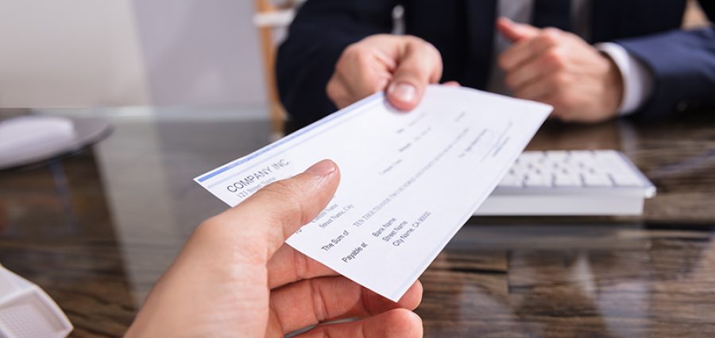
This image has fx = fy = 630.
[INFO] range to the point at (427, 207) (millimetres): 324
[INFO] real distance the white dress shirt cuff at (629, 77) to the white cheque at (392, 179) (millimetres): 357
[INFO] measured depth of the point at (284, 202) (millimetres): 283
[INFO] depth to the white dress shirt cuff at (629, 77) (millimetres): 591
